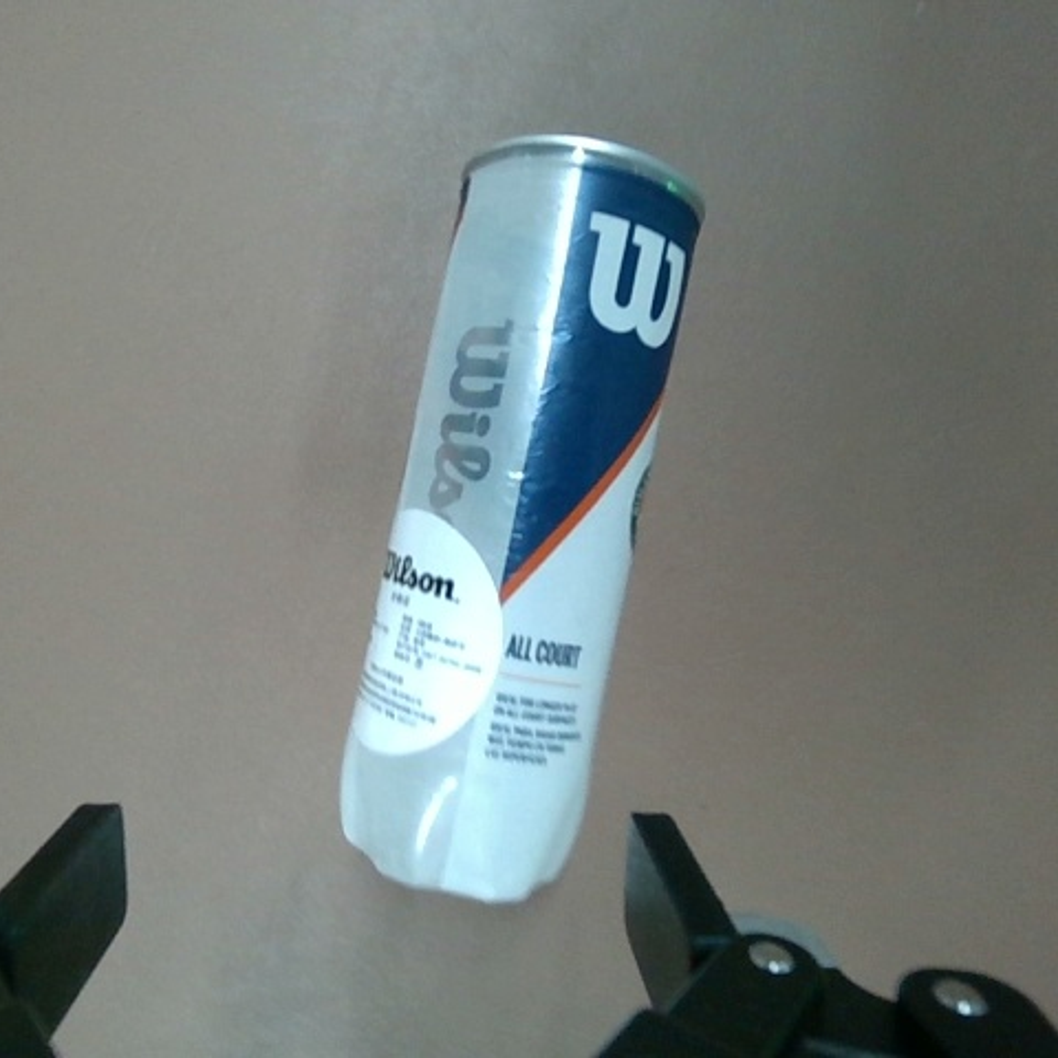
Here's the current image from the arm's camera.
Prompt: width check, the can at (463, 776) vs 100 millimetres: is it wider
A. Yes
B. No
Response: B.

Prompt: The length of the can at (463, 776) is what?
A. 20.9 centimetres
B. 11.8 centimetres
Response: A.

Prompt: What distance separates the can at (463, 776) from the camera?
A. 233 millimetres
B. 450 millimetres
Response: A.

